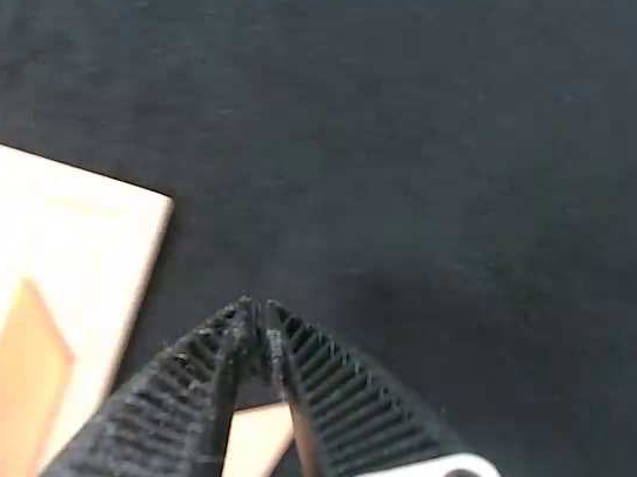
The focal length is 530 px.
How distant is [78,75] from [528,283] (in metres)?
0.179

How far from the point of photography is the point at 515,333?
19.6 centimetres

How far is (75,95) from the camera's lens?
0.186 m

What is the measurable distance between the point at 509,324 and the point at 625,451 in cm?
6.1

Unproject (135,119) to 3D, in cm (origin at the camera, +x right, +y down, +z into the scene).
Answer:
(-6.5, -4.2, 18.8)

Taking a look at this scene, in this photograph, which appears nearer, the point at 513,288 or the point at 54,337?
the point at 54,337

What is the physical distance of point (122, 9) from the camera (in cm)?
19.5

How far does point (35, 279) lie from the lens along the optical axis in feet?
0.548

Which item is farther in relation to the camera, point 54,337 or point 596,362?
point 596,362

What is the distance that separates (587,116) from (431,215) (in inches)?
3.12

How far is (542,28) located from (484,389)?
147mm

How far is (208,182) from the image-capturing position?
188mm

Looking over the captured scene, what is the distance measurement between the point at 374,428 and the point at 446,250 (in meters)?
0.117

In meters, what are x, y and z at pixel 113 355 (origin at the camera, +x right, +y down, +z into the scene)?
(-0.065, 0.037, 0.168)

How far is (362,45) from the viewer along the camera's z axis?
0.684ft

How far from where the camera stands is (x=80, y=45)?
0.622ft

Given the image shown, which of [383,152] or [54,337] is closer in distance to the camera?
[54,337]

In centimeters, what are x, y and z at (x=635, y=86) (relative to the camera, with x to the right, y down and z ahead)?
(13.0, -6.3, 22.6)

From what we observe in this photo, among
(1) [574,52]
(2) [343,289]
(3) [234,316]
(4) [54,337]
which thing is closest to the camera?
(3) [234,316]

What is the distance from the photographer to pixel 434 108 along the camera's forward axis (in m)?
0.208

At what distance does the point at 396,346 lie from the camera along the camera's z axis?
0.614 ft

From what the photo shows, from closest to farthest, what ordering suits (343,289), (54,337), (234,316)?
(234,316), (54,337), (343,289)

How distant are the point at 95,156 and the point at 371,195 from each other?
98 millimetres
